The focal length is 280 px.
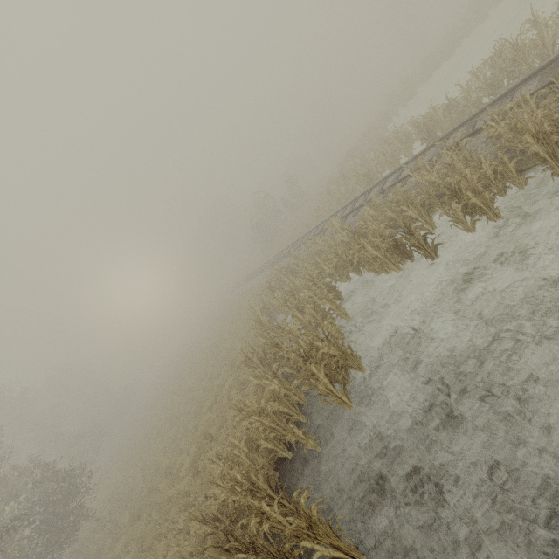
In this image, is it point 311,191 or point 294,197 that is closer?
point 294,197

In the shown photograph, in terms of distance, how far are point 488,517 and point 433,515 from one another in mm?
808

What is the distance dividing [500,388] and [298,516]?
427 centimetres

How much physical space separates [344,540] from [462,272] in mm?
6559

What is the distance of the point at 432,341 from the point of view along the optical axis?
21.8 ft

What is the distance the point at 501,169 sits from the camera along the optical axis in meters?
7.32

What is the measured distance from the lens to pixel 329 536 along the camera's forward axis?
4461 mm

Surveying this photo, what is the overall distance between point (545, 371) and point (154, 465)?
19.6 metres

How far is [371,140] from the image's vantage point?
83.6 ft

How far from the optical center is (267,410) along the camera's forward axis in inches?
317

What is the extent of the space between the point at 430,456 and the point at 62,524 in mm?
22117

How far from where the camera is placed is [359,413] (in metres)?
6.97

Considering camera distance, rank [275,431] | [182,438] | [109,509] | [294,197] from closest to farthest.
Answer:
[275,431], [182,438], [109,509], [294,197]

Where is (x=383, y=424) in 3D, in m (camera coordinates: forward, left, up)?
(6.23, -2.31, -3.22)

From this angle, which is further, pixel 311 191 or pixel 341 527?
pixel 311 191

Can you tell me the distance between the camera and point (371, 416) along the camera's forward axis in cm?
662

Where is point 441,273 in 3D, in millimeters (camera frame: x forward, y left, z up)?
(8000, -4637, 162)

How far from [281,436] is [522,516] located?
18.8ft

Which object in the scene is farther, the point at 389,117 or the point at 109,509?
the point at 389,117

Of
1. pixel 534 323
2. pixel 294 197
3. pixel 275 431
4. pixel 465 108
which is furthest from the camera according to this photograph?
pixel 294 197

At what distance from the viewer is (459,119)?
13.3 metres

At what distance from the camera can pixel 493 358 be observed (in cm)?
523
